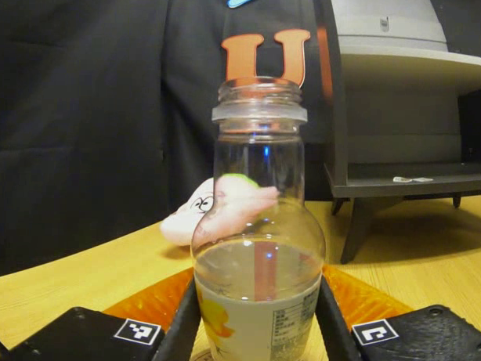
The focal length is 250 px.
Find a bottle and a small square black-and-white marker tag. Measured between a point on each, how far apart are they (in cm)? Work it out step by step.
Bottle: at (258, 243), depth ≈ 9.5 cm
Small square black-and-white marker tag: at (139, 329), depth ≈ 6.3 cm
Gap across the image ≈ 5.5 cm
Depth gap = 9.5 - 6.3 = 3.2 cm
Straight-line distance = sqrt(gap across the image^2 + depth gap^2) = sqrt(5.5^2 + 3.2^2) = 6.4 cm
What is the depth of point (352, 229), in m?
0.331
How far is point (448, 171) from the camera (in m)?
0.345
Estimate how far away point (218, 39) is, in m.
0.786
